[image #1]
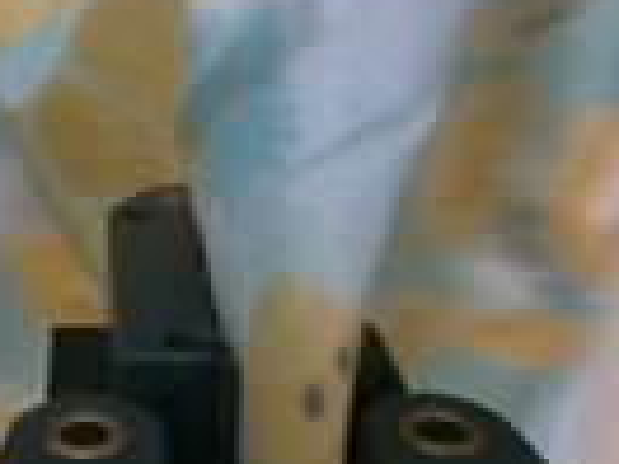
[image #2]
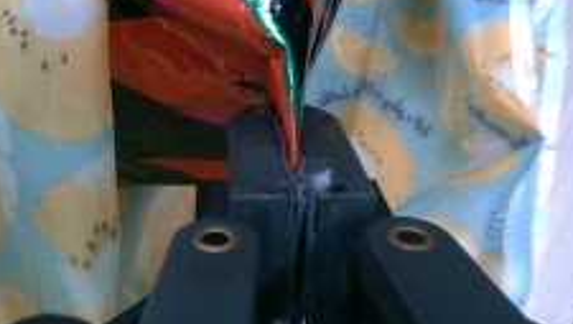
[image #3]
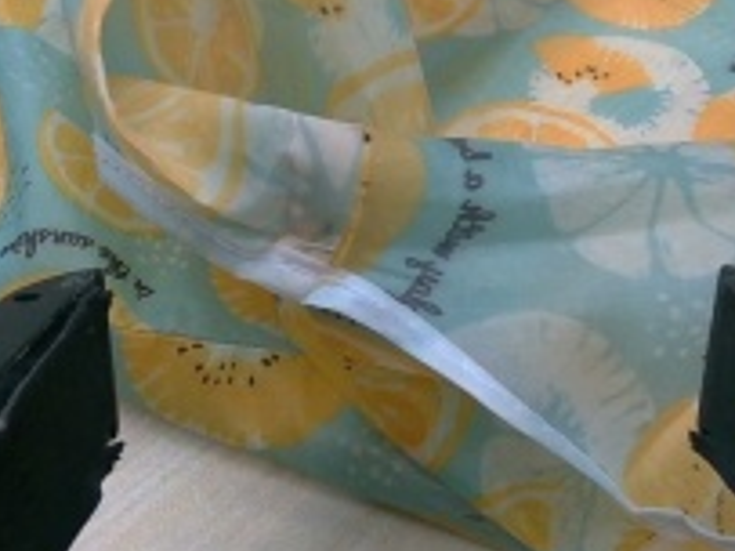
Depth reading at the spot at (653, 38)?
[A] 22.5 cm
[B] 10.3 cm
A
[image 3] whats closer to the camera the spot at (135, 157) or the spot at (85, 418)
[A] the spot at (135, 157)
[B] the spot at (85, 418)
B
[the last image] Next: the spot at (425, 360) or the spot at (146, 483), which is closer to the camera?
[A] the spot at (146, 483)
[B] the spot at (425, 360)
B
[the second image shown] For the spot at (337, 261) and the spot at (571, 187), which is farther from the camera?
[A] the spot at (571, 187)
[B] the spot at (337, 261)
A
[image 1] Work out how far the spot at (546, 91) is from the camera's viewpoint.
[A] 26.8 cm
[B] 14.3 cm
A
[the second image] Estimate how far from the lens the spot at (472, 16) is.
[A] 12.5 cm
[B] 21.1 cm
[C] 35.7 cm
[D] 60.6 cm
B
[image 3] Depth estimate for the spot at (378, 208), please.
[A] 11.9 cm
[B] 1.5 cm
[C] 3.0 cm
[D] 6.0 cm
A
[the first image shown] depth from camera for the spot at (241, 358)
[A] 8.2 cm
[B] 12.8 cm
A
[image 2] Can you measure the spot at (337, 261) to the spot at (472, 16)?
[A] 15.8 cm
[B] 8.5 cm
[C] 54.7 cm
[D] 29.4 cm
A
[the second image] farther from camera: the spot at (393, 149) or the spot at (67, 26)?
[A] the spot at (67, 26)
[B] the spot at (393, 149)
B
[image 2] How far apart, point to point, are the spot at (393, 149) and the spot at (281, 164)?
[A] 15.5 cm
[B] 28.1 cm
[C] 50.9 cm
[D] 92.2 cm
A
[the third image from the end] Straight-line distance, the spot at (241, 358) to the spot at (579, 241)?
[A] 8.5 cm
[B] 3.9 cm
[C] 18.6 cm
C
